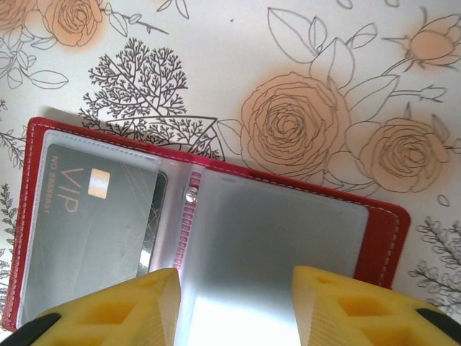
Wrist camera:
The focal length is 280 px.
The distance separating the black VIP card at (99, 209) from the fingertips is 0.062 m.
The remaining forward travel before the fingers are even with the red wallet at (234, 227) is 0.020 m.
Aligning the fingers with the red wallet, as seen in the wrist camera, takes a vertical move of 0.007 m up.
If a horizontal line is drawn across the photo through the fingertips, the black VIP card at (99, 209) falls above it.
